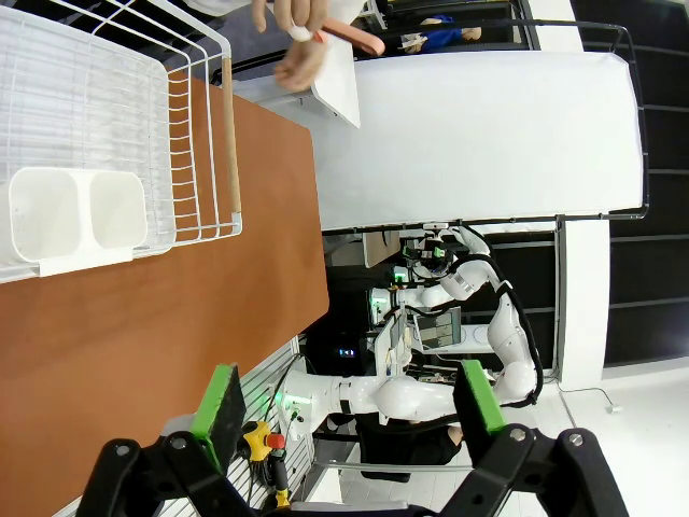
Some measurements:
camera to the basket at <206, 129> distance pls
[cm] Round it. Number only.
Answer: 67
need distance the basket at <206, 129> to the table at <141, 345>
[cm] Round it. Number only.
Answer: 41
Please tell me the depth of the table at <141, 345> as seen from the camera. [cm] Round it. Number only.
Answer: 50
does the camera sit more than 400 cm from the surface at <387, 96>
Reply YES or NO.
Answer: NO
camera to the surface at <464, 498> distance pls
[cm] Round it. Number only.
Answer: 7
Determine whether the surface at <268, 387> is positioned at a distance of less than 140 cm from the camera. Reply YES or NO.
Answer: YES
